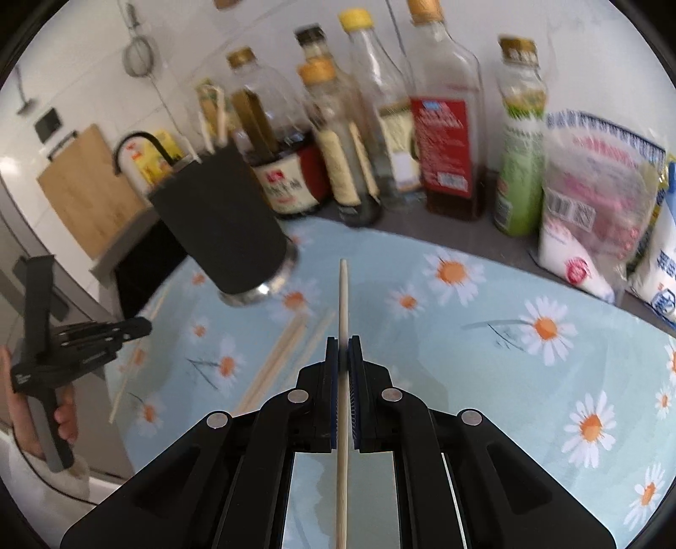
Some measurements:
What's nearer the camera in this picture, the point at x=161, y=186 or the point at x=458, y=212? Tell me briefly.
The point at x=161, y=186 is nearer the lens.
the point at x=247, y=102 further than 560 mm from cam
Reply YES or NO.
NO
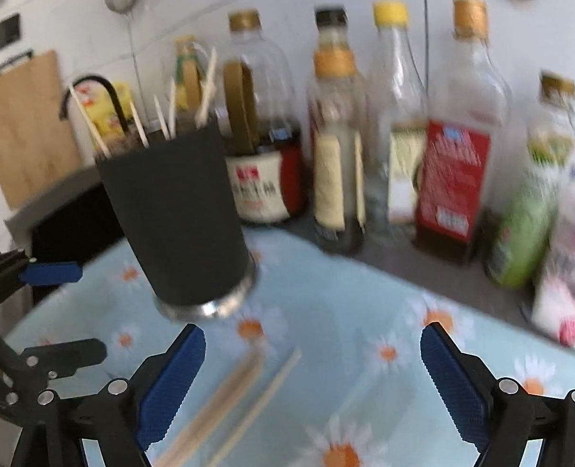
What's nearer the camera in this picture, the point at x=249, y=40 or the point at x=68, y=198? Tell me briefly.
The point at x=249, y=40 is nearer the lens.
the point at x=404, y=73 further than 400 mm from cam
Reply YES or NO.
NO
